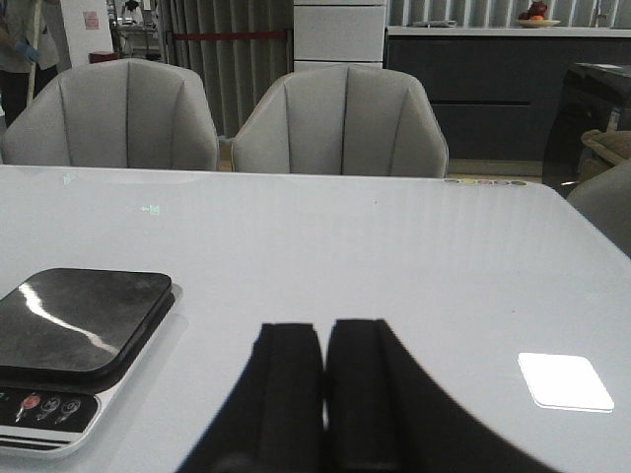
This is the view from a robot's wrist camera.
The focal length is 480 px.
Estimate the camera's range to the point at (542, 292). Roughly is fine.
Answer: 51 cm.
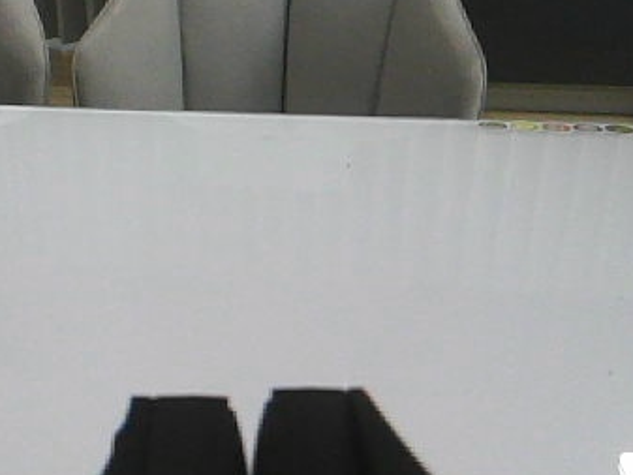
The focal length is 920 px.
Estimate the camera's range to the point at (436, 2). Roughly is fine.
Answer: 106 cm.
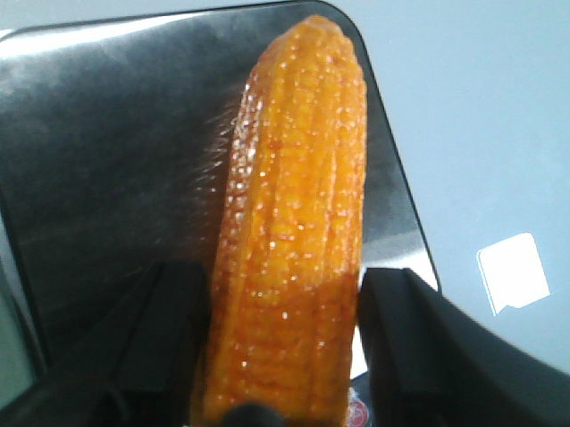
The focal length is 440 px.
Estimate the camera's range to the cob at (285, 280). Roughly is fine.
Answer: 10 cm.
